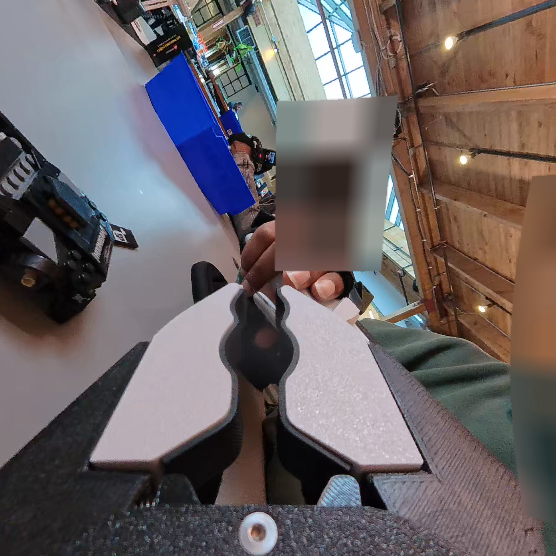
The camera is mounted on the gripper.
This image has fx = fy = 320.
Ranking pixel <365, 67> and pixel <487, 382> by depth, the farther comes out as pixel <365, 67>.
The camera sees pixel <490, 151> at a depth of 410 centimeters.
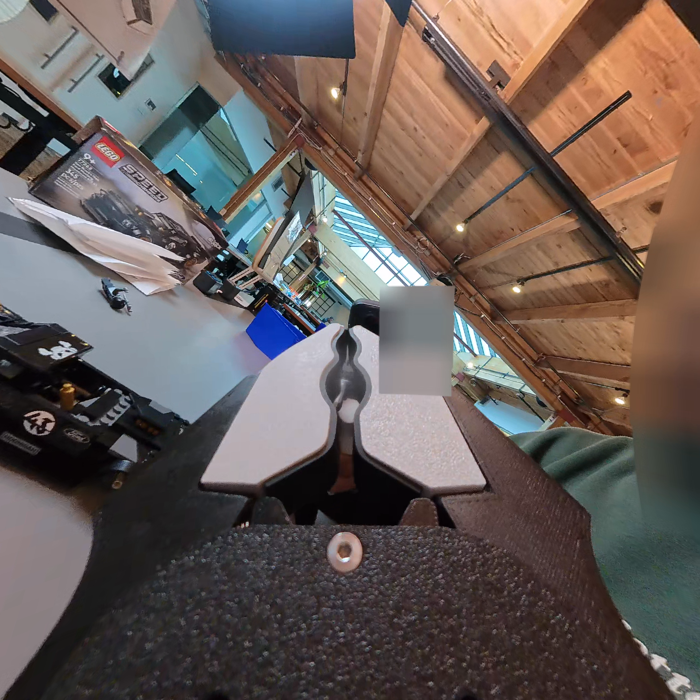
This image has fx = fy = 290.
Ranking pixel <192, 396> and pixel <508, 49> by depth, the farther comes out as pixel <508, 49>.
The camera sees pixel <75, 156> at a depth of 42 centimeters.
